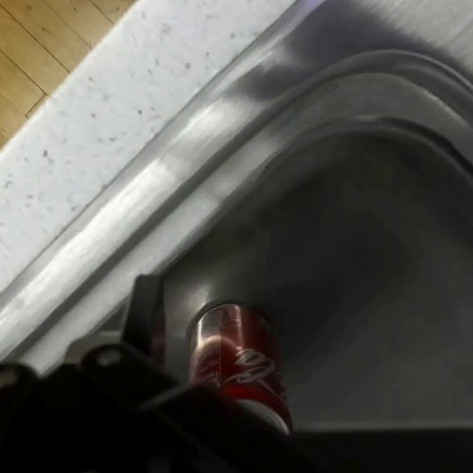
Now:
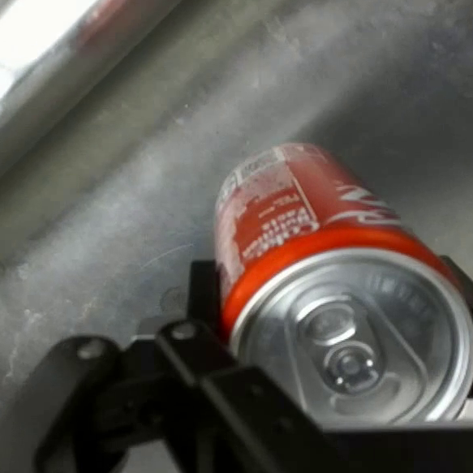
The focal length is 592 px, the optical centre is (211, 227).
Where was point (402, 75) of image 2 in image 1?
[347, 249]
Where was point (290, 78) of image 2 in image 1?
[265, 254]
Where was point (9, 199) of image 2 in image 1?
hidden
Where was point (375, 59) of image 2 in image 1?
[326, 240]
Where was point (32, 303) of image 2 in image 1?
hidden
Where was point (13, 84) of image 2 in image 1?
[83, 336]
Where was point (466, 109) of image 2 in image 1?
[397, 270]
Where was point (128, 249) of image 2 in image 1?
hidden
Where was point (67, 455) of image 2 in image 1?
on the gripper
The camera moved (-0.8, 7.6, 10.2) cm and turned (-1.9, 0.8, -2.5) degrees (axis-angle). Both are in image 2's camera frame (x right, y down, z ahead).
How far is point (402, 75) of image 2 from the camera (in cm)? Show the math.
Match in image 1: (347, 249)
Lens distortion: small
Without the rotation = (347, 249) rotated by (1.9, -0.8, 2.5) degrees = (338, 235)
Disparity in y = 235 - 75 = 160 px
Pixels from centre = 235 - 227 = 8 px
Depth = (focal length · move down - pixels from centre · move ahead) / disparity = (592 · 7.6 - 8 · 10.2) / 160 = (4499.2 - 81.6) / 160 = 4417.6 / 160 = 27.6 cm
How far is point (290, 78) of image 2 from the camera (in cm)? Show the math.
Match in image 1: (265, 254)
Lens distortion: small
Without the rotation = (265, 254) rotated by (1.9, -0.8, 2.5) degrees = (256, 236)
Disparity in y = 236 - 78 = 158 px
Pixels from centre = 236 - 227 = 9 px
Depth = (focal length · move down - pixels from centre · move ahead) / disparity = (592 · 7.6 - 9 · 10.2) / 158 = (4499.2 - 91.8) / 158 = 4407.4 / 158 = 27.9 cm
